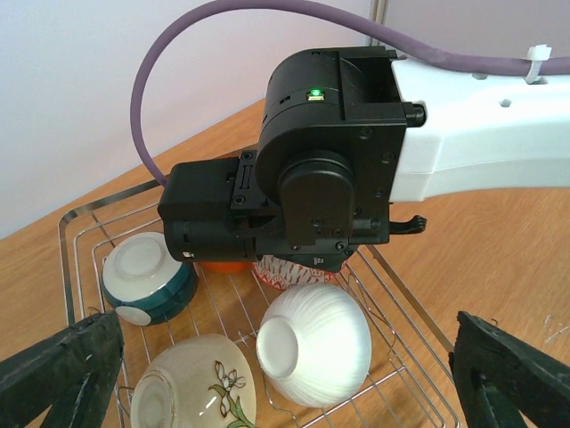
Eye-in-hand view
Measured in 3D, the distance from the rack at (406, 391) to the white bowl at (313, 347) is 0.16 m.
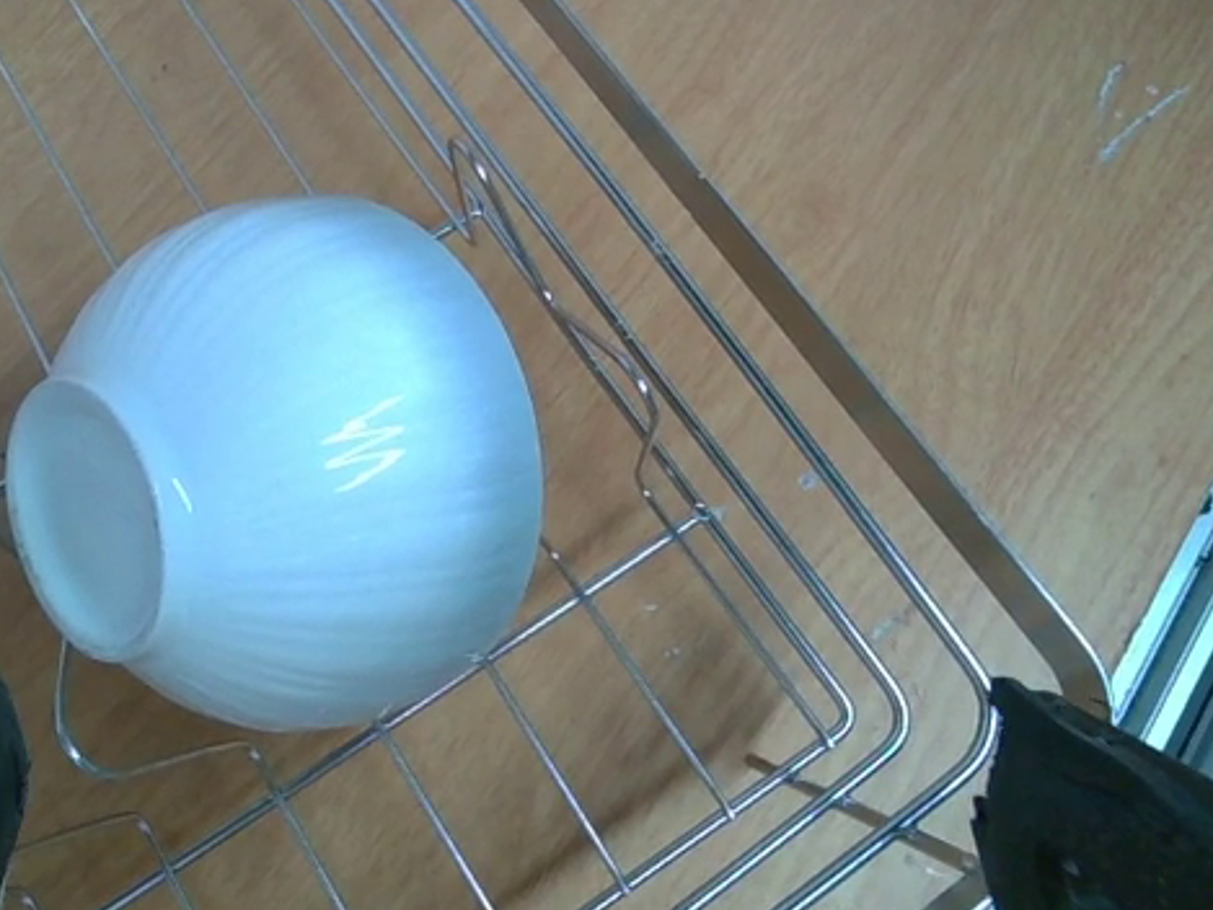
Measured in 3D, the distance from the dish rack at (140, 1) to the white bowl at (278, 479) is 0.25 m.
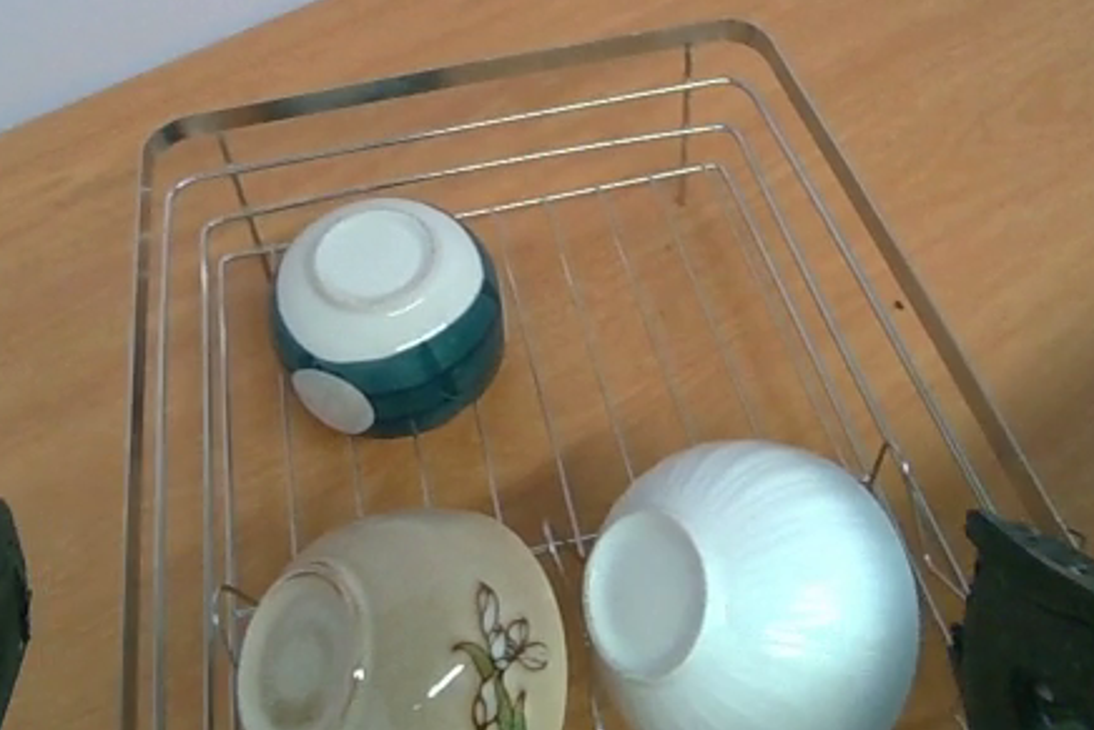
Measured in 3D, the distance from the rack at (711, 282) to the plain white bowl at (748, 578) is 0.24 m.
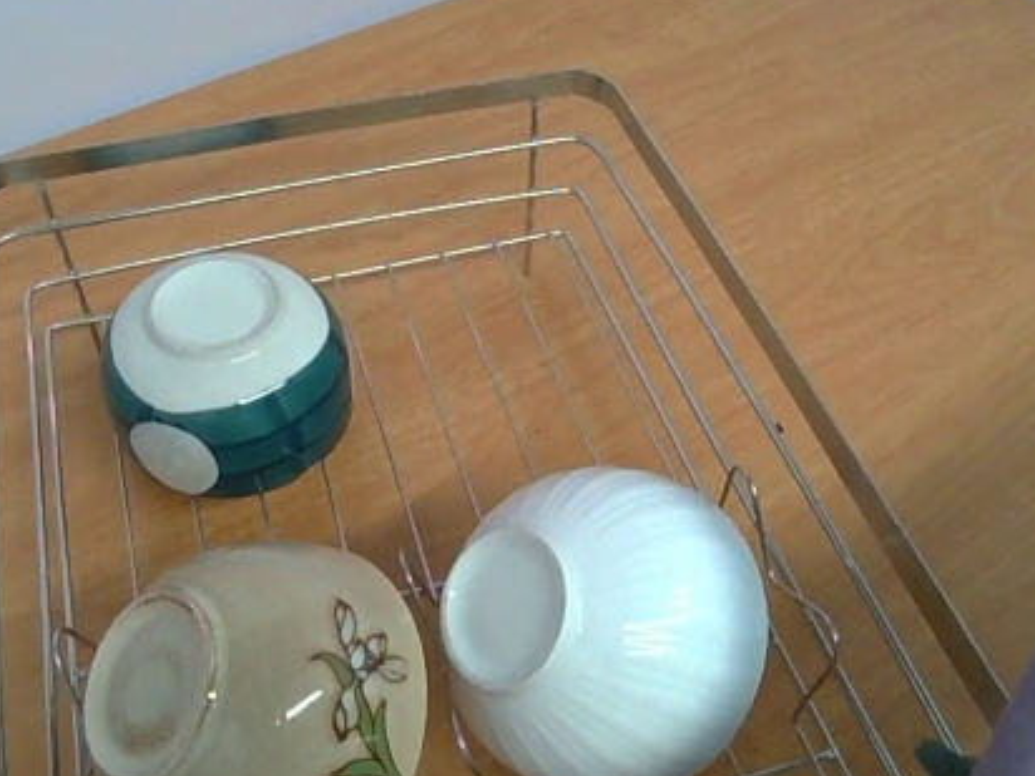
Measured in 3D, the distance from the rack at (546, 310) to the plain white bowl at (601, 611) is 0.27 m.
